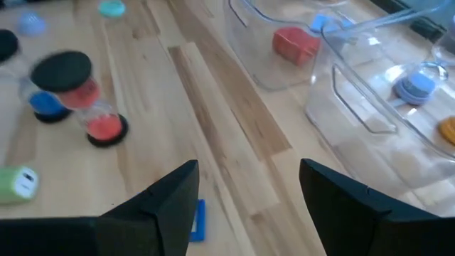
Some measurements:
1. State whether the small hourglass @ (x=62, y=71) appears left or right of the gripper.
Left.
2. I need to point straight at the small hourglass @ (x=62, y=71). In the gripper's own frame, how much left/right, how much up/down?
Left 152mm, up 33mm.
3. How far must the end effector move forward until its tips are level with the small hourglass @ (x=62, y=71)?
98mm.
